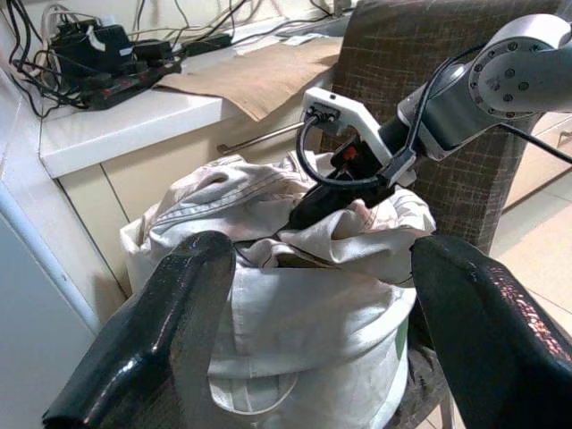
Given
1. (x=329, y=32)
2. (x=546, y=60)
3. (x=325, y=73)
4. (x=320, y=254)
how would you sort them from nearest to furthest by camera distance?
(x=546, y=60) < (x=320, y=254) < (x=325, y=73) < (x=329, y=32)

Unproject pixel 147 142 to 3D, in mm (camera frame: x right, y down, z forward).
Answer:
(-222, -116, 571)

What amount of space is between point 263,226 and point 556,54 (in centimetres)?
26.4

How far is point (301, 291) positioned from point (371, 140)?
155mm

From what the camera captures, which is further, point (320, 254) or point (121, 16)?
point (121, 16)

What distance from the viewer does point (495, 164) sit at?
0.451 m

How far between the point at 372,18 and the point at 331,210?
1.447ft

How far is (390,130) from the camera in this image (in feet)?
0.942

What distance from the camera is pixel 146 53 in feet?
2.407

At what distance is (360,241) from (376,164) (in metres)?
0.068

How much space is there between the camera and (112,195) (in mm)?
582

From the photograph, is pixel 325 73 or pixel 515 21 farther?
pixel 325 73

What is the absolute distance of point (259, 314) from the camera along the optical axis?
349 mm

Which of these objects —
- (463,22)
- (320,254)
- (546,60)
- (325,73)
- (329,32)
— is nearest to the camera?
(546,60)

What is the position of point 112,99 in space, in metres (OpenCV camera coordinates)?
(-0.319, -0.211, 0.653)

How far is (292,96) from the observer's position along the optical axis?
0.669 meters

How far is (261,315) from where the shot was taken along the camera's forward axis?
0.350 meters

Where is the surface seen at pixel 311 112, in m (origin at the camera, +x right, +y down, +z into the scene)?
(0.019, -0.087, 0.304)

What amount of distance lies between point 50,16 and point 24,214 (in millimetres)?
716

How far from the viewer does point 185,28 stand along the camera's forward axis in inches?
36.29

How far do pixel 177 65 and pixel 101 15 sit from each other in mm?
257

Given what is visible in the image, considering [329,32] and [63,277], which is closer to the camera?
[63,277]

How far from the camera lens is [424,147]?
0.287 meters
